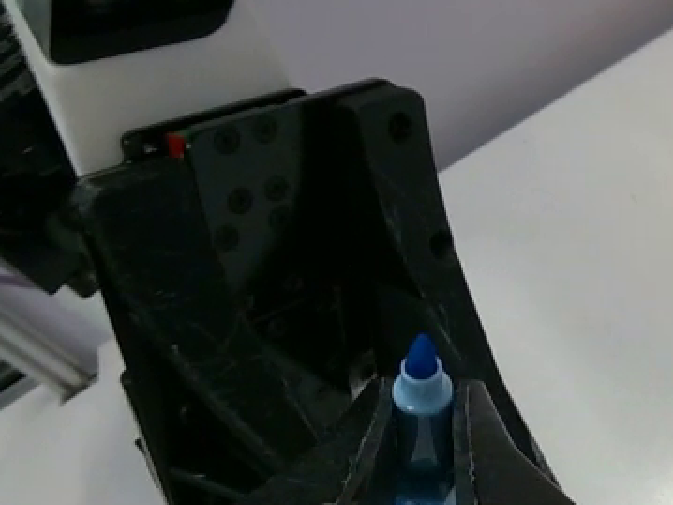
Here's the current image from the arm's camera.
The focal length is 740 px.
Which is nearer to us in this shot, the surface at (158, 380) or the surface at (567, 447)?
The surface at (158, 380).
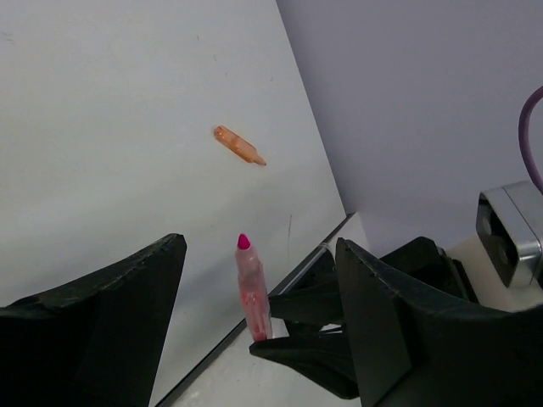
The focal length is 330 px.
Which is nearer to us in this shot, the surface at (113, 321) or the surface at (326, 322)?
The surface at (113, 321).
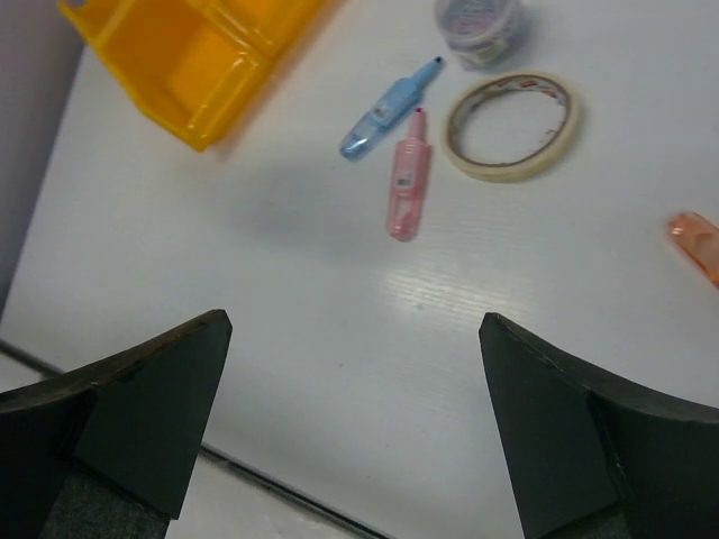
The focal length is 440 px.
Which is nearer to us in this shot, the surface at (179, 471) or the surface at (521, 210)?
The surface at (179, 471).
